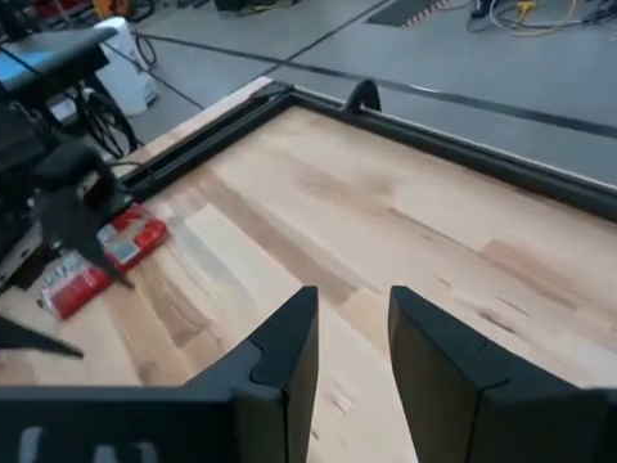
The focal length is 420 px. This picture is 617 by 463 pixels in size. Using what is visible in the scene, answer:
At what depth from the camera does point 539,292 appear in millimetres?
336

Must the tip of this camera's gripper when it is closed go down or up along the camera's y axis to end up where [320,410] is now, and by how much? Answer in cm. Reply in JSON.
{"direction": "down", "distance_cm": 11.9}

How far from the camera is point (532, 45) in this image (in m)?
2.38

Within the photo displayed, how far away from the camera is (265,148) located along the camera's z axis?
2.079ft

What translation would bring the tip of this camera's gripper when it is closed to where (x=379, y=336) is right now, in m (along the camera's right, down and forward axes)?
(0.048, 0.069, 0.243)

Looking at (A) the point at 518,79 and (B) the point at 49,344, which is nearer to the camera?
(B) the point at 49,344

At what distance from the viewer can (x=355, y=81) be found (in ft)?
8.70

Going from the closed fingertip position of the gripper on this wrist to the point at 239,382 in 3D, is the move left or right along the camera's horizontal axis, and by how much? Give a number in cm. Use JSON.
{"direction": "left", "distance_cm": 2.2}

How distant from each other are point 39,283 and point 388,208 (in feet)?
1.52

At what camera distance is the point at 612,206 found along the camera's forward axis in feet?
1.18

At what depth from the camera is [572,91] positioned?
1.97 m

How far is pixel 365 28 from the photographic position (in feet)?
10.66

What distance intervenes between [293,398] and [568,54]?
2.74m

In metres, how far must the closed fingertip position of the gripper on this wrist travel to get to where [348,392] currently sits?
0.24

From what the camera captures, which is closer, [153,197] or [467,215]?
[467,215]

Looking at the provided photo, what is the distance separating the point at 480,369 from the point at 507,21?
3.24 m

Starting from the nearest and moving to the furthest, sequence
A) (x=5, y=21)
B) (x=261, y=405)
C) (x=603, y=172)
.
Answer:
(x=261, y=405), (x=5, y=21), (x=603, y=172)

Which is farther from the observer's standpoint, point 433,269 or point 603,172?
point 603,172

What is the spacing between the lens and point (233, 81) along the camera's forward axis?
3.18m

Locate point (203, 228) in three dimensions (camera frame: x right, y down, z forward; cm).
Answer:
(-13.3, -0.4, 53.3)

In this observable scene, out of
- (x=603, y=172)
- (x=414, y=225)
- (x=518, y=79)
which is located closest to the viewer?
(x=414, y=225)

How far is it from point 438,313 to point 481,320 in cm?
27.6

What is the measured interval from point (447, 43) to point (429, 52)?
0.14 meters

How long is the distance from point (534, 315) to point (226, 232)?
1.124ft

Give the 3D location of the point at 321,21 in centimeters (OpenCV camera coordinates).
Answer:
(11.7, -181.5, 360.6)

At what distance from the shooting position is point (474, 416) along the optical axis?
5.9 centimetres

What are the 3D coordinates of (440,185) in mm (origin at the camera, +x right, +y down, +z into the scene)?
(147, -51, 464)
